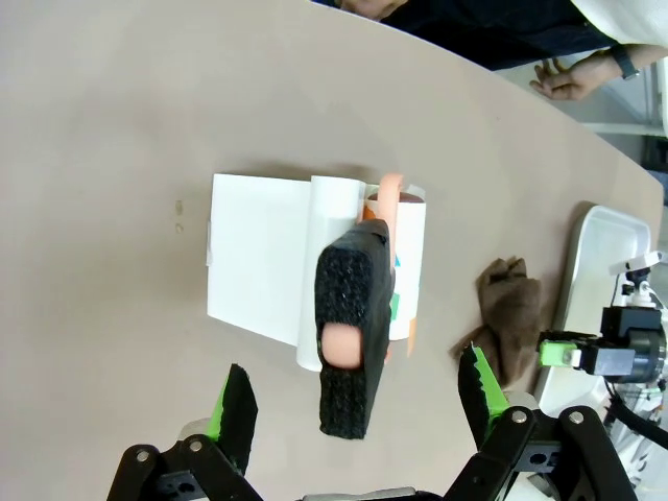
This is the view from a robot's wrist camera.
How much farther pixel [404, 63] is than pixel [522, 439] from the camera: 20.6 centimetres.
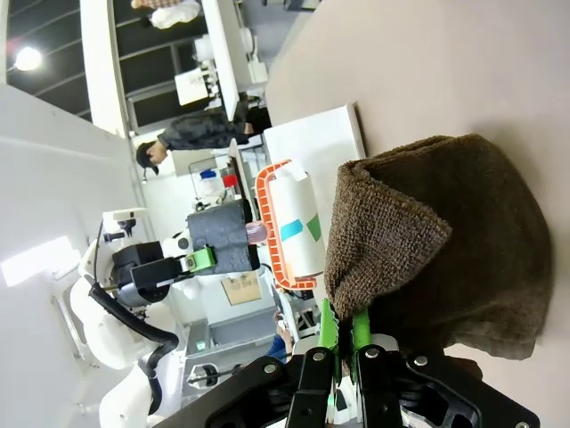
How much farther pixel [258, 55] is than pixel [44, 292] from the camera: 174.1 centimetres.
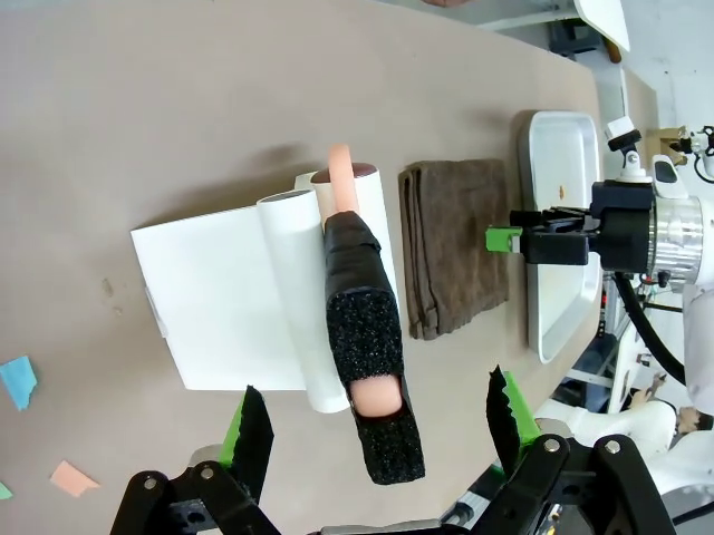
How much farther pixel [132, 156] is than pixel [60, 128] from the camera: 3.2 centimetres.
